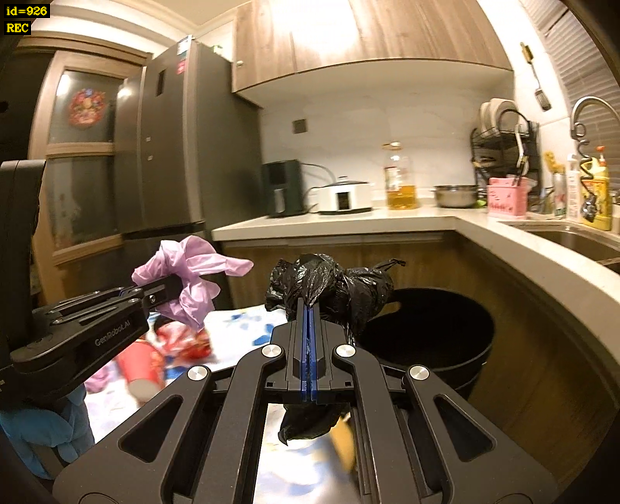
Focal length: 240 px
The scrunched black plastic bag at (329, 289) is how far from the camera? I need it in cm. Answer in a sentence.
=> That's 13.1 centimeters.
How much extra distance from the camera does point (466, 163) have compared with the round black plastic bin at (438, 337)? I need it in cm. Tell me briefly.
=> Looks like 71.1 centimeters.
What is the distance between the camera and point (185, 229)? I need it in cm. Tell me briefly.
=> Close to 89.7 centimeters.
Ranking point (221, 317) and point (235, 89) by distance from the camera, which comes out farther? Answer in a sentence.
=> Point (235, 89) is deeper.
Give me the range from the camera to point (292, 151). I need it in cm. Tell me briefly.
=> Around 137.9 centimeters.
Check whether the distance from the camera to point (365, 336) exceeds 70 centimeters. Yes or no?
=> No
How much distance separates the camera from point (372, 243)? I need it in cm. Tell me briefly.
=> About 81.9 centimeters.
